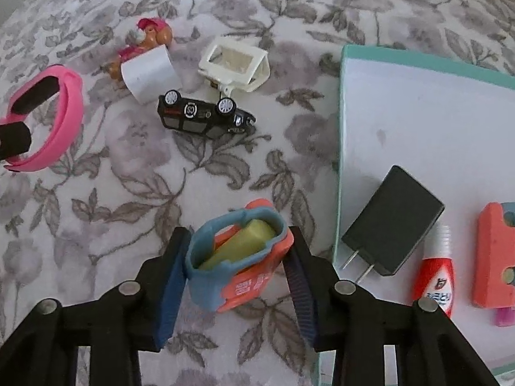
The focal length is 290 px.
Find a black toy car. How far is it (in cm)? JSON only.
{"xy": [193, 116], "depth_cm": 19.8}
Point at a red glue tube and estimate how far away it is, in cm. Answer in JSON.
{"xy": [435, 281], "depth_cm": 12.0}
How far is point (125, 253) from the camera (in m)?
0.188
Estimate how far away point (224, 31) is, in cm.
27.1
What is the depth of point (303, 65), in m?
0.233
